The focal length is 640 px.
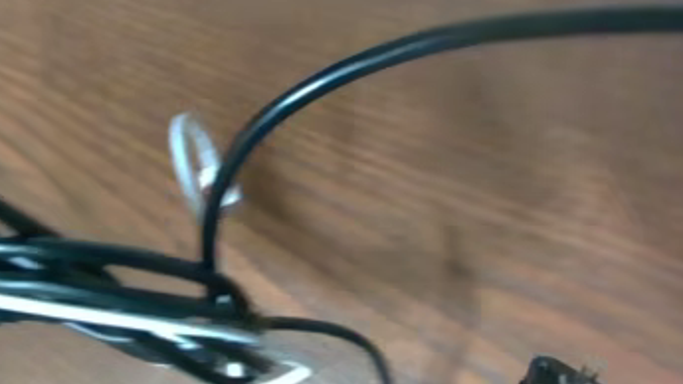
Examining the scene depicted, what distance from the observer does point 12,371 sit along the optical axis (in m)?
0.342

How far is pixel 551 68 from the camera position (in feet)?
1.024

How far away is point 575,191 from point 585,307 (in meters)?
0.049

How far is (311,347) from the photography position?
304 mm

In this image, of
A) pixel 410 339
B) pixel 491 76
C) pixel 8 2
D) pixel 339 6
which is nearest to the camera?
pixel 410 339

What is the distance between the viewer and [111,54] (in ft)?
1.267

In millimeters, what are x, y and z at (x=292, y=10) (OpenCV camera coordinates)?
(-29, -101, 359)

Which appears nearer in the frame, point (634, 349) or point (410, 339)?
point (634, 349)

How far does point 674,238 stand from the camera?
0.920 feet

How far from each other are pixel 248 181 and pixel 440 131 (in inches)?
3.90

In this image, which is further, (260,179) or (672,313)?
(260,179)

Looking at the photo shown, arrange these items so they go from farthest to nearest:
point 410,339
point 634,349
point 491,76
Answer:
1. point 491,76
2. point 410,339
3. point 634,349

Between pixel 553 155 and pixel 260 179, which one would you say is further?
pixel 260 179

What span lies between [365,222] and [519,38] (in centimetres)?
10.9

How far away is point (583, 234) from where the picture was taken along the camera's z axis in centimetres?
28.9

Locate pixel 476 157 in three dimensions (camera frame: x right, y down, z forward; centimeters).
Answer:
(5.9, -1.6, 31.0)

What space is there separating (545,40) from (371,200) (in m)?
0.107

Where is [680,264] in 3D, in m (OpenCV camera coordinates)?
(0.129, 0.028, 0.277)

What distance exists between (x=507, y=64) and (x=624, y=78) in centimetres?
4.8

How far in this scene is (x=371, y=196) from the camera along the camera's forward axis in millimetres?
317

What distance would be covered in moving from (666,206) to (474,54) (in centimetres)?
10.5

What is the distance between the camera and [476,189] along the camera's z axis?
306 millimetres

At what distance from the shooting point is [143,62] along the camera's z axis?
37.7 centimetres
